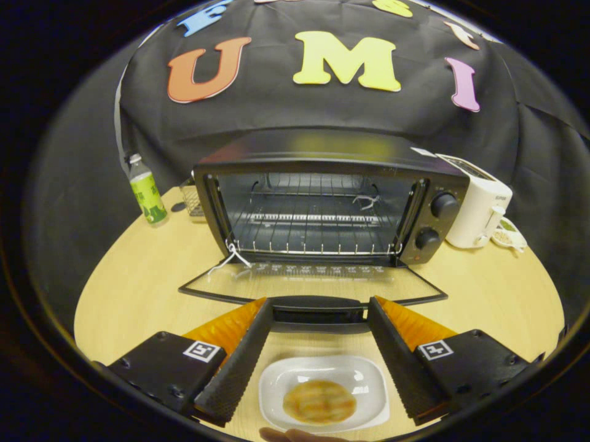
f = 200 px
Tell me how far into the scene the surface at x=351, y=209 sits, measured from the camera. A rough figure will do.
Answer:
38 cm
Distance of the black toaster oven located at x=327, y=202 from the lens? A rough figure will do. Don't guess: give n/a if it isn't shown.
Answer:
40 cm
